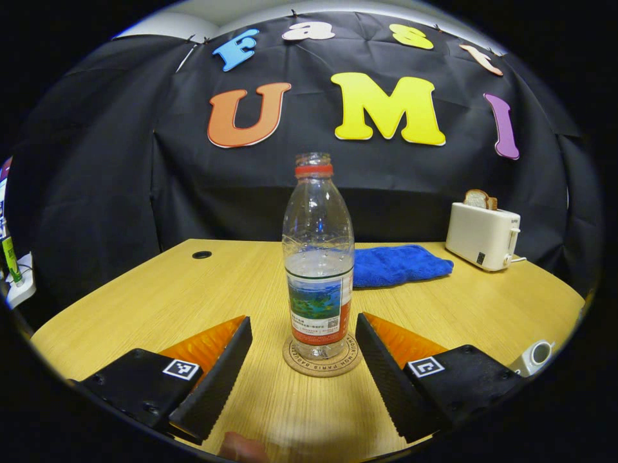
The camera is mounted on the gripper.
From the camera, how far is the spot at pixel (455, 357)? 6.0 cm
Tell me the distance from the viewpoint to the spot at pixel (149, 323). 19.1 cm
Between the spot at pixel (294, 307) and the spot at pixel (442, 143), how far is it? 63.0 cm
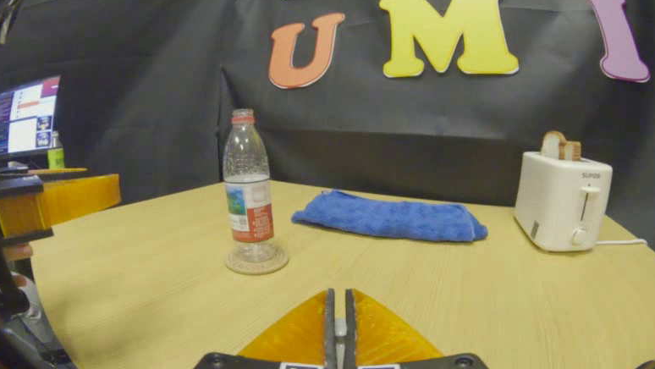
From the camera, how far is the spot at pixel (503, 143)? 50.1 cm
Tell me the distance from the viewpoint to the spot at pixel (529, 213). 38.5 cm
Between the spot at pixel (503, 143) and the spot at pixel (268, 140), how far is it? 72.4 cm
